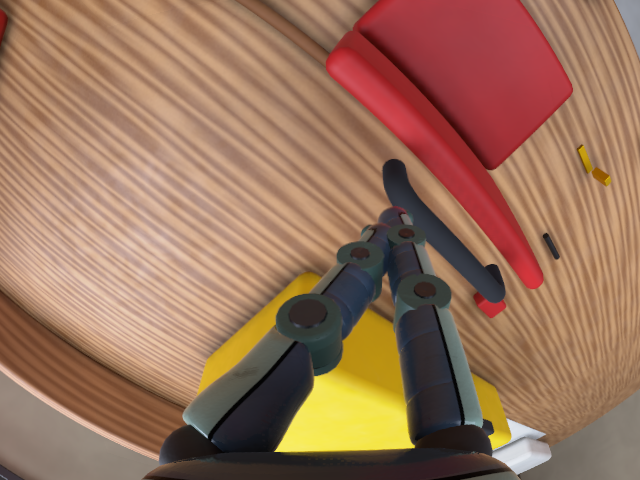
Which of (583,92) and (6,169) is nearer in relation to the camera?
(583,92)

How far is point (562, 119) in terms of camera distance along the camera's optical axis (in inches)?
12.99

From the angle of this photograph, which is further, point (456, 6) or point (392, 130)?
point (456, 6)

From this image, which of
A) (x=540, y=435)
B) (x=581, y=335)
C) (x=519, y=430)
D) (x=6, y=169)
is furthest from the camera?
(x=540, y=435)

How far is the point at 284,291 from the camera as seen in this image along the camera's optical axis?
472 mm

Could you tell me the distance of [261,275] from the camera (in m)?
0.48

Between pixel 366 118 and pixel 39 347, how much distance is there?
0.93m

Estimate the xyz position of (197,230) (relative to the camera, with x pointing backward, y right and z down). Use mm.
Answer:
(-439, -180, -14)

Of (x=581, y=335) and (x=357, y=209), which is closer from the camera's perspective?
(x=357, y=209)

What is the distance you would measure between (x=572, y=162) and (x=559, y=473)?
343.9 centimetres

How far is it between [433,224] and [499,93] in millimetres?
234

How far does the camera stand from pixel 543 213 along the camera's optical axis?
416 mm

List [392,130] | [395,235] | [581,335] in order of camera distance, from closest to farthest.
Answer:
[395,235], [392,130], [581,335]

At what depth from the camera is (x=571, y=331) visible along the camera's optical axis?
0.60m

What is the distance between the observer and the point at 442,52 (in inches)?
9.59

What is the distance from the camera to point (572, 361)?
69.0 centimetres

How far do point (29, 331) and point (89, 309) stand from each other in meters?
0.28

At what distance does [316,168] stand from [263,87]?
0.12 metres

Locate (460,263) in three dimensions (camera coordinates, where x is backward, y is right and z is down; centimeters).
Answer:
(-14.3, 6.9, 1.2)

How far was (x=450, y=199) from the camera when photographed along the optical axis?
1.339 ft

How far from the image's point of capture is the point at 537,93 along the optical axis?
25.5cm

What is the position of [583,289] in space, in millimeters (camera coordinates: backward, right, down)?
(-516, 581, 109)
